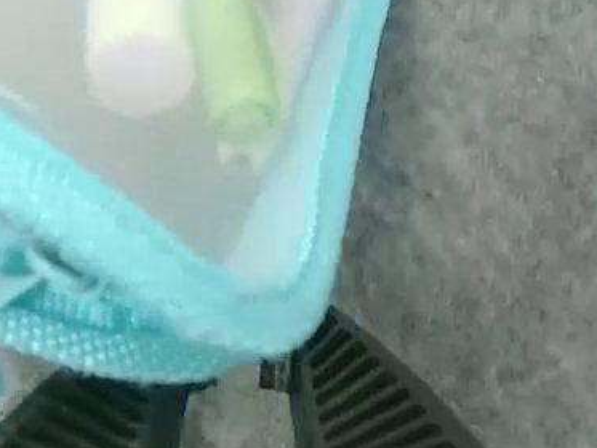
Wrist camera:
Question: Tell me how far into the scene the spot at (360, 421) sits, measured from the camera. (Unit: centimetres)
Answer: 9.9

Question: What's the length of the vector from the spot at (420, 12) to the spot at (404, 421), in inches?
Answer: 7.7

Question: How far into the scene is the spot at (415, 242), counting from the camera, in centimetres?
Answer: 24.5

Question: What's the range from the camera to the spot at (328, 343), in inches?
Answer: 4.6

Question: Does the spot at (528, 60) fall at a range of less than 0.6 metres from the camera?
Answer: Yes.

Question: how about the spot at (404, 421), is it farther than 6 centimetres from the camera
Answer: Yes.

